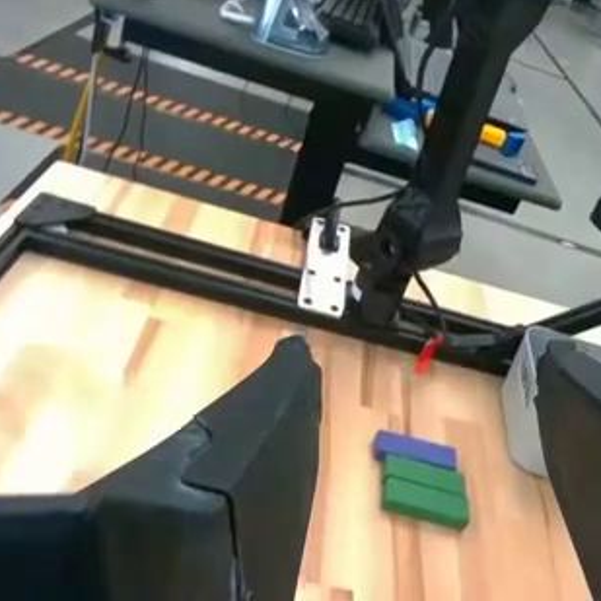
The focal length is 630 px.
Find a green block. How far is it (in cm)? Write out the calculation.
Pixel: (413, 500)
Endpoints: (383, 491), (469, 515)
Apparent size = √((469 - 383)² + (515 - 491)²) = 89 px
Actual size ≈ 7.7 cm
Depth = focal length × actual size / apparent size = 630 × 7.7 / 89 = 54.5 cm
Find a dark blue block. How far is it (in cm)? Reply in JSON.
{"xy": [391, 444], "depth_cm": 56.9}
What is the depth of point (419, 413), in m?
0.630
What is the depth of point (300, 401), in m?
0.083
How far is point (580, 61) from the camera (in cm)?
520.3
